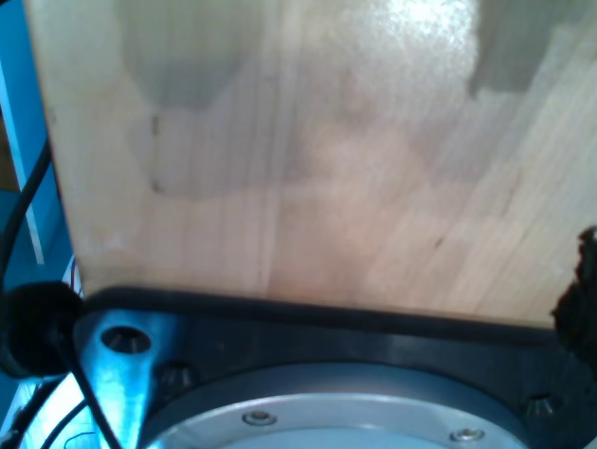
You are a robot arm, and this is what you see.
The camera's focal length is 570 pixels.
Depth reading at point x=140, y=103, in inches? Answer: 4.0 inches or so.
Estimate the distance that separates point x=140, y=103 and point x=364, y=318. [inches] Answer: It comes to 2.9 inches.
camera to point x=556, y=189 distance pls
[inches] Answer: 4.5 inches or so.
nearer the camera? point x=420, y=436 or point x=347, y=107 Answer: Point x=347, y=107, it seems.
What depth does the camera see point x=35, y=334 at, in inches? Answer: Depth: 5.7 inches.
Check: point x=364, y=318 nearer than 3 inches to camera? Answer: no
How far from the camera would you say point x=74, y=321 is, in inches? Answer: It's 5.9 inches away.
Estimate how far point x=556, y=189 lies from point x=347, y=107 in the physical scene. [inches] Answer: Around 1.8 inches, point to point.
